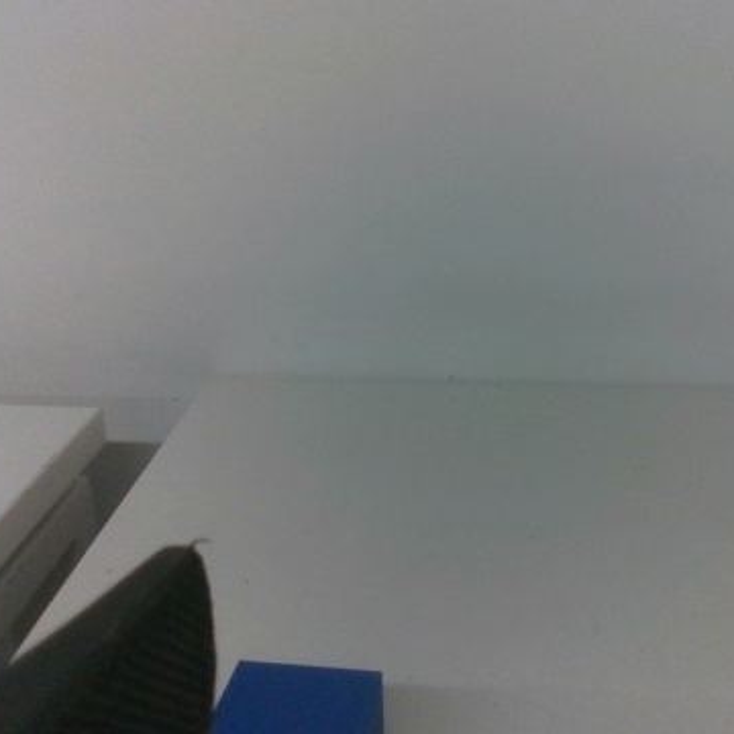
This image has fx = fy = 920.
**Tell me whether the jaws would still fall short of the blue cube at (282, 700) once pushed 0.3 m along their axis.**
no

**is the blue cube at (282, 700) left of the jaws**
yes

